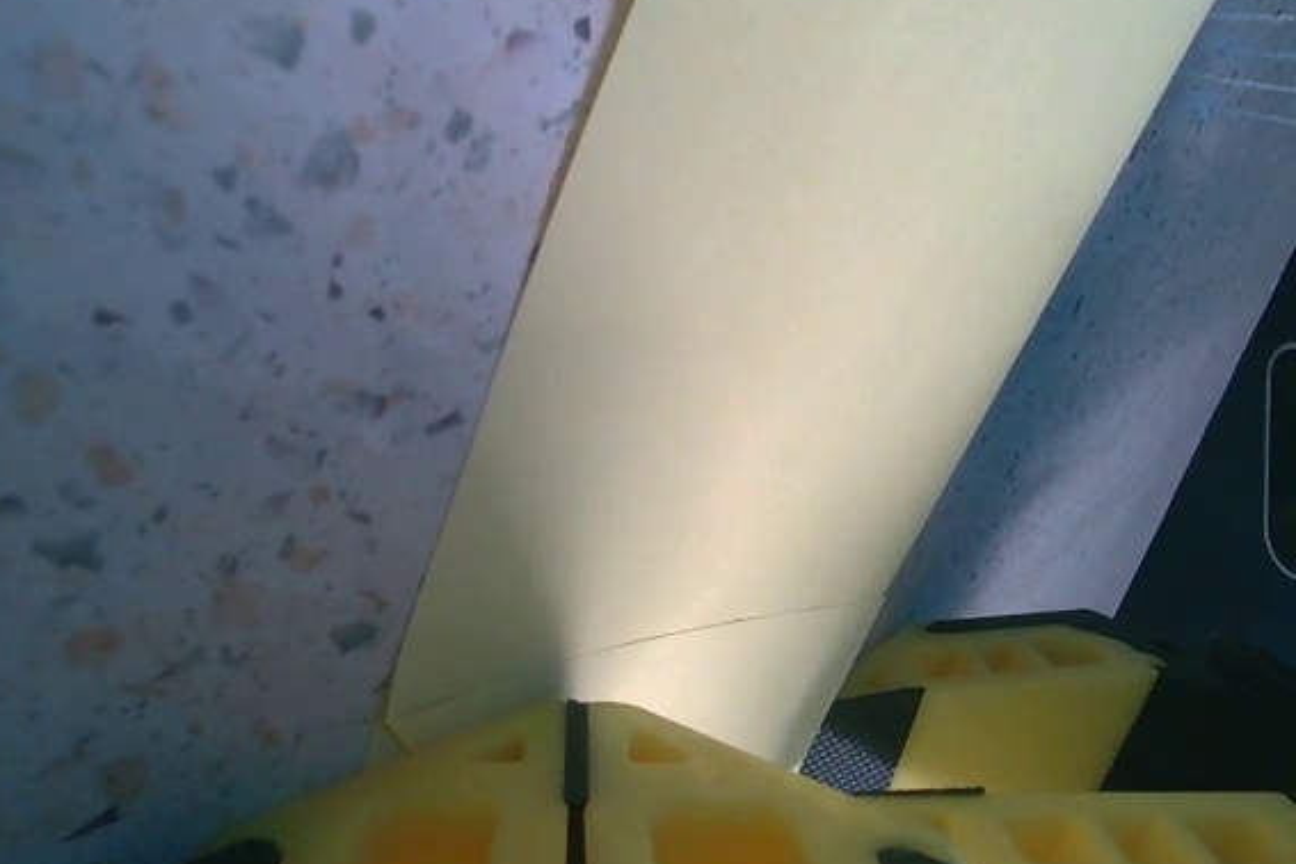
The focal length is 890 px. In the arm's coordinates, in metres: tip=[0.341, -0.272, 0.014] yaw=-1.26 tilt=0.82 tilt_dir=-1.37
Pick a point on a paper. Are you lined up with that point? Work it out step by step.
Paper: at (881, 85)
Where the gripper would land if lowered vertically: (553, 730)
Error right in the picture ≈ 0.046 m
Error up in the picture ≈ 0.059 m
Picture right, in the arm's axes = (cos(yaw), sin(yaw)) = (cos(-1.26), sin(-1.26)) = (0.306, -0.952)
Picture up, in the arm's axes = (-sin(yaw), cos(yaw)) = (0.952, 0.306)
Move = error right · picture right + error up · picture up = 0.046 · (0.306, -0.952) + 0.059 · (0.952, 0.306) = (0.070, -0.026) m
Goal = tip + move = (0.341, -0.272) + (0.070, -0.026) = (0.411, -0.298) m
Distance to move = √(0.070² + (-0.026)²) = 0.075 m
Lined up (within 0.02 m)? 0.075 ≥ 0.02, so no
